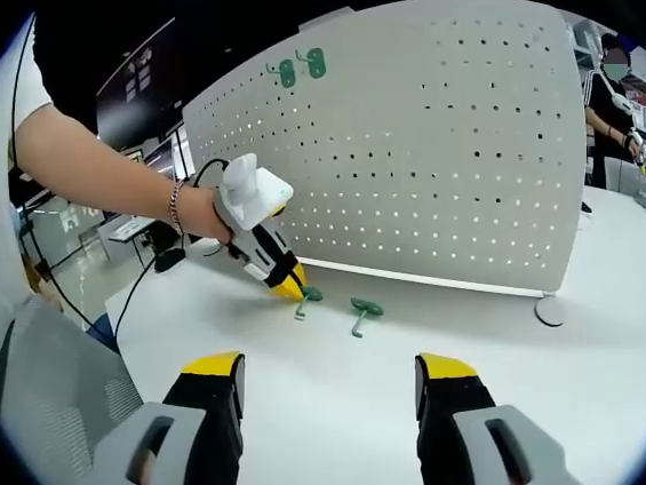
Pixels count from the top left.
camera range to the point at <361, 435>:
6 inches.
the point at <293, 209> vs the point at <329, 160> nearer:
The point at <329, 160>.
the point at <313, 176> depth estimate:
14 inches.
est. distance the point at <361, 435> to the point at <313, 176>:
13 inches.
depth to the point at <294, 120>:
12 inches.
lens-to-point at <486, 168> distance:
8 inches.
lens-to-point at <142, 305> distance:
15 inches.
